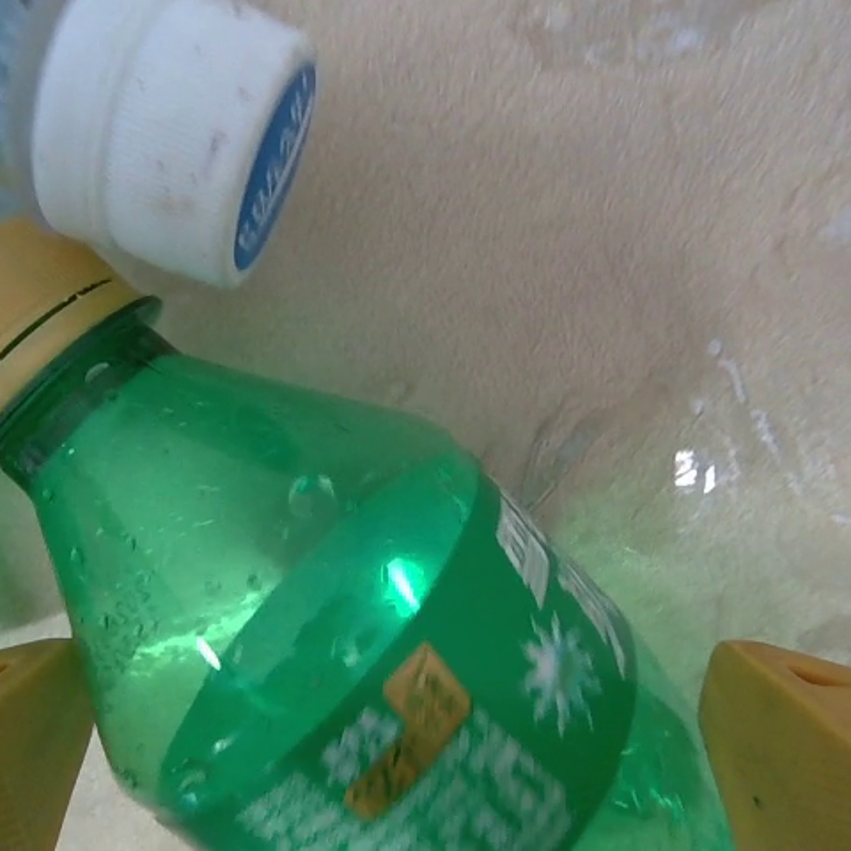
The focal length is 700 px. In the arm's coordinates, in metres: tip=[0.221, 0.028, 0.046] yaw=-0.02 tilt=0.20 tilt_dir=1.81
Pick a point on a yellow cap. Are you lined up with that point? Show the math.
Yellow cap: at (15, 293)
Going straight down, the gripper lands at: (396, 673)
Gap right in the image ≈ -0.041 m
Gap up in the image ≈ 0.051 m
Image right, in the arm's axes = (cos(yaw), sin(yaw)) = (cos(-0.02), sin(-0.02)) = (1.000, -0.020)
Image up, in the arm's axes = (-sin(yaw), cos(yaw)) = (0.020, 1.000)
Move = gap right × image right + gap up × image up = -0.041 × (1.000, -0.020) + 0.051 × (0.020, 1.000) = (-0.040, 0.052) m
New position = tip + move = (0.221, 0.028) + (-0.040, 0.052) = (0.181, 0.080) m
Length of the move = √((-0.040)² + 0.052²) = 0.066 m
Lined up (within 0.02 m)? 0.066 ≥ 0.02, so no
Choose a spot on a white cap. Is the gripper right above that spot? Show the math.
White cap: at (172, 110)
Going straight down, the gripper lands at: (396, 673)
Gap right in the image ≈ -0.020 m
Gap up in the image ≈ 0.069 m
Image right, in the arm's axes = (cos(yaw), sin(yaw)) = (cos(-0.02), sin(-0.02)) = (1.000, -0.020)
Image up, in the arm's axes = (-sin(yaw), cos(yaw)) = (0.020, 1.000)
Move = gap right × image right + gap up × image up = -0.020 × (1.000, -0.020) + 0.069 × (0.020, 1.000) = (-0.019, 0.069) m
New position = tip + move = (0.221, 0.028) + (-0.019, 0.069) = (0.202, 0.097) m
Length of the move = √((-0.019)² + 0.069²) = 0.072 m
Lined up (within 0.02 m)? 0.072 ≥ 0.02, so no
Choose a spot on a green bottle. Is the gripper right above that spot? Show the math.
Green bottle: at (343, 651)
Going straight down, the gripper lands at: (396, 673)
Gap right in the image ≈ -0.003 m
Gap up in the image ≈ 0.020 m
Image right, in the arm's axes = (cos(yaw), sin(yaw)) = (cos(-0.02), sin(-0.02)) = (1.000, -0.020)
Image up, in the arm's axes = (-sin(yaw), cos(yaw)) = (0.020, 1.000)
Move = gap right × image right + gap up × image up = -0.003 × (1.000, -0.020) + 0.020 × (0.020, 1.000) = (-0.003, 0.020) m
New position = tip + move = (0.221, 0.028) + (-0.003, 0.020) = (0.218, 0.048) m
Length of the move = √((-0.003)² + 0.020²) = 0.02022 m
Lined up (within 0.02 m)? 0.02022 ≥ 0.02, so no
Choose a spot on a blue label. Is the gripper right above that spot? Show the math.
Blue label: at (275, 167)
Going straight down, the gripper lands at: (396, 673)
Gap right in the image ≈ -0.013 m
Gap up in the image ≈ 0.065 m
Image right, in the arm's axes = (cos(yaw), sin(yaw)) = (cos(-0.02), sin(-0.02)) = (1.000, -0.020)
Image up, in the arm's axes = (-sin(yaw), cos(yaw)) = (0.020, 1.000)
Move = gap right × image right + gap up × image up = -0.013 × (1.000, -0.020) + 0.065 × (0.020, 1.000) = (-0.012, 0.065) m
New position = tip + move = (0.221, 0.028) + (-0.012, 0.065) = (0.209, 0.093) m
Length of the move = √((-0.012)² + 0.065²) = 0.066 m
Lined up (within 0.02 m)? 0.066 ≥ 0.02, so no
